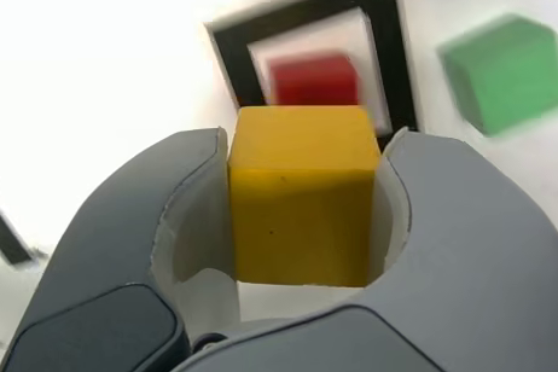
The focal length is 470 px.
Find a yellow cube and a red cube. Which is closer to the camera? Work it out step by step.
Yellow cube: pixel (286, 239), depth ≈ 11.8 cm
Red cube: pixel (311, 79), depth ≈ 23.7 cm
Depths: 11.8 < 23.7
Answer: yellow cube
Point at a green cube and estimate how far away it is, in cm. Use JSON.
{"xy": [504, 70], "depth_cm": 21.6}
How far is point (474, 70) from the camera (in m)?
0.23
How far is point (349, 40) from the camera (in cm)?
24.8
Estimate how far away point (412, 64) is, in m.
0.25
